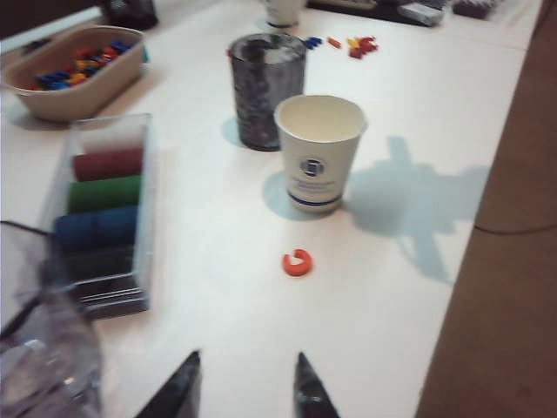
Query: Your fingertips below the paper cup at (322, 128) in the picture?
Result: yes
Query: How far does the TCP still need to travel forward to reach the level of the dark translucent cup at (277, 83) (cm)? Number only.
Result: 32.0
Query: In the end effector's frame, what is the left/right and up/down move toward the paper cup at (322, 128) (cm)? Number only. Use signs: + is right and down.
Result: (3.9, 2.9)
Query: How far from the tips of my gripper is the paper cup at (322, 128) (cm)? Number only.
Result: 28.7
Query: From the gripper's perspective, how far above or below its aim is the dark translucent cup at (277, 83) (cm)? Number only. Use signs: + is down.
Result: -0.3
